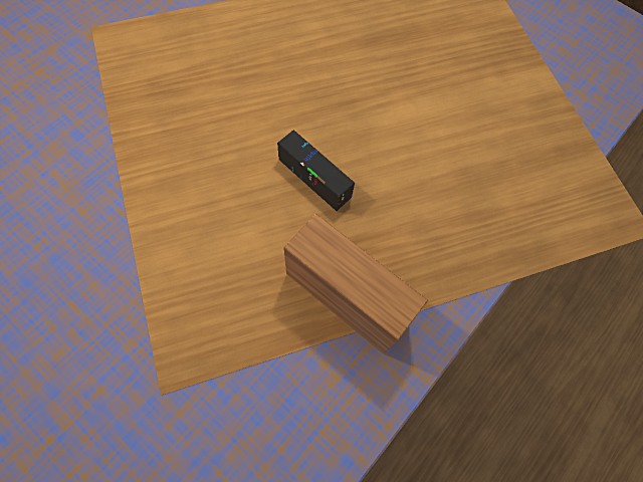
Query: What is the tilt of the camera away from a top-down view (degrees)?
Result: 22
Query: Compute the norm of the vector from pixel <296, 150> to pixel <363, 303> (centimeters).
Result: 18.0
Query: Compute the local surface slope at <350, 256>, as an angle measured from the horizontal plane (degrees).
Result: 0
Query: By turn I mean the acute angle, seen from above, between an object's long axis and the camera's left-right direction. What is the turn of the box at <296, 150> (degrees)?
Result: 45
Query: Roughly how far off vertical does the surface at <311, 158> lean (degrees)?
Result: 90
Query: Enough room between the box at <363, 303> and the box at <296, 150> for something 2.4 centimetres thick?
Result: Yes
